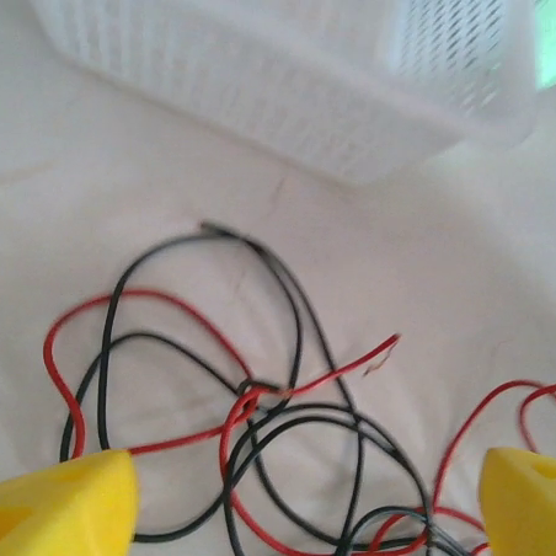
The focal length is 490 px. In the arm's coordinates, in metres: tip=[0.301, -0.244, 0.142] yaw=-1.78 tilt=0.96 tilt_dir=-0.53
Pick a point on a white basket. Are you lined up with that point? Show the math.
White basket: pixel (354, 89)
Going straight down, the gripper lands at: (181, 501)
Gap right in the picture ≈ 0.040 m
Gap up in the picture ≈ 0.158 m
Picture right, in the arm's axes = (cos(yaw), sin(yaw)) = (cos(-1.78), sin(-1.78)) = (-0.208, -0.978)
Picture up, in the arm's axes = (-sin(yaw), cos(yaw)) = (0.978, -0.208)
Move = gap right × picture right + gap up × picture up = 0.040 × (-0.208, -0.978) + 0.158 × (0.978, -0.208) = (0.146, -0.072) m
New position = tip + move = (0.301, -0.244) + (0.146, -0.072) = (0.447, -0.316) m
Length of the move = √(0.146² + (-0.072)²) = 0.163 m
Lined up (within 0.02 m)? 0.163 ≥ 0.02, so no
